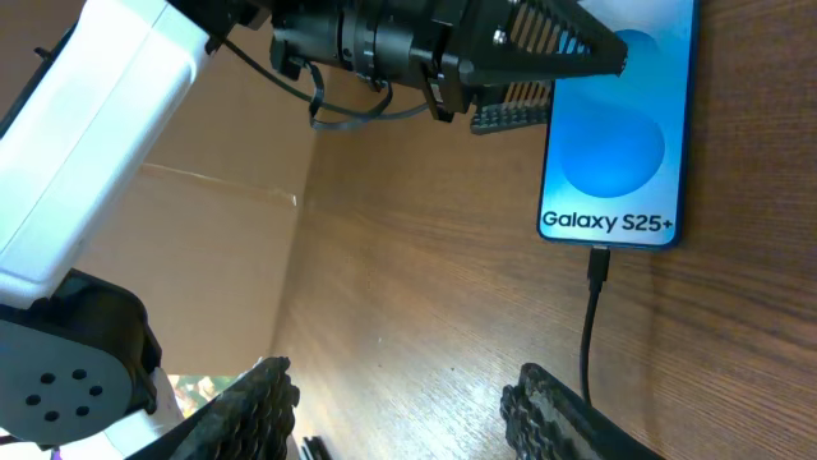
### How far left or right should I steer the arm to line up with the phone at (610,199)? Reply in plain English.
Laterally, the phone at (610,199) lies away from the gripper tips by 121 millimeters to the right.

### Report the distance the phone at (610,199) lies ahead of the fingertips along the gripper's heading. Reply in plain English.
The axial distance from the jaws to the phone at (610,199) is 159 millimeters.

